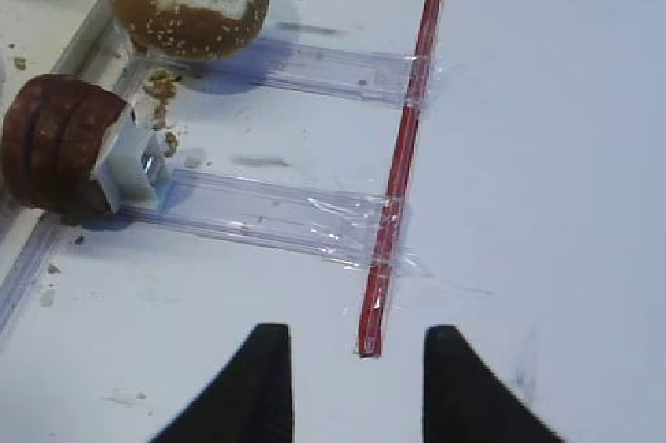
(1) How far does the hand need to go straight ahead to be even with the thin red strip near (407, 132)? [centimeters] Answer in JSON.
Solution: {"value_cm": 26.4}
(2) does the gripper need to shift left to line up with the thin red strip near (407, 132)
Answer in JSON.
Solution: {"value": false}
